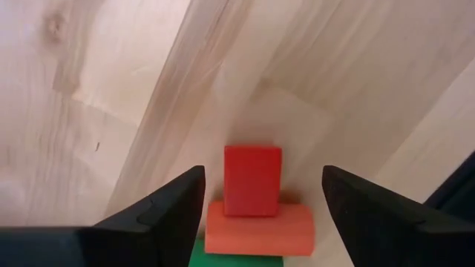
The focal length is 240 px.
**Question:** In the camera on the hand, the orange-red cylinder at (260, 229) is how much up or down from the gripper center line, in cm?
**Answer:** 3 down

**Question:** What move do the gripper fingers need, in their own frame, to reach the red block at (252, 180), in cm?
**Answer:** 0 left, 1 down, 1 forward

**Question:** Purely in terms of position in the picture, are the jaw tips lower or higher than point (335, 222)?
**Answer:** higher

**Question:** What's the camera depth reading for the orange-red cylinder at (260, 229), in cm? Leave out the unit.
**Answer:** 13

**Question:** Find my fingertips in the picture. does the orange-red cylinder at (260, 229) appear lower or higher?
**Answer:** lower

